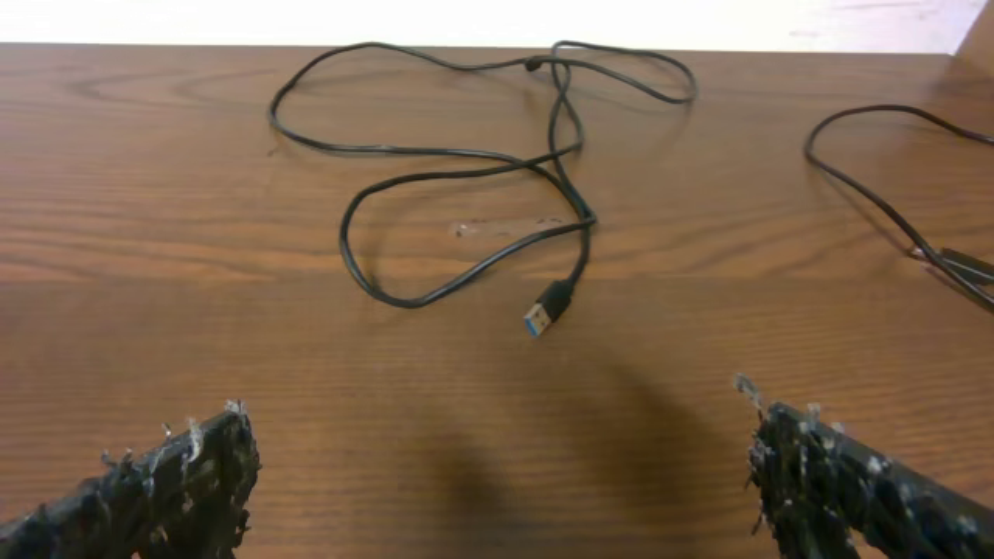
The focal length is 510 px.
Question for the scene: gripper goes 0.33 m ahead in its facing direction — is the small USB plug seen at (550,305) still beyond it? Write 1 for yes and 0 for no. 0
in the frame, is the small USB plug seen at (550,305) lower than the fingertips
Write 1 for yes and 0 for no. 0
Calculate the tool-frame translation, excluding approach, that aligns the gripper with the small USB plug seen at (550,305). 0.029 m to the right, 0.052 m down
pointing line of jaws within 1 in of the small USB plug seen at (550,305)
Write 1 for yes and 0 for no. 0
